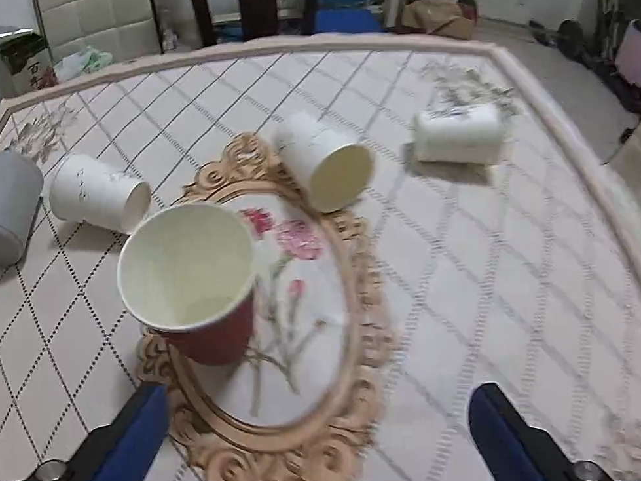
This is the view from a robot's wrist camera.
Is the lettered white cup at (326, 160) small enough across to fit a 2.9cm opening?
[a] Yes
[b] No
b
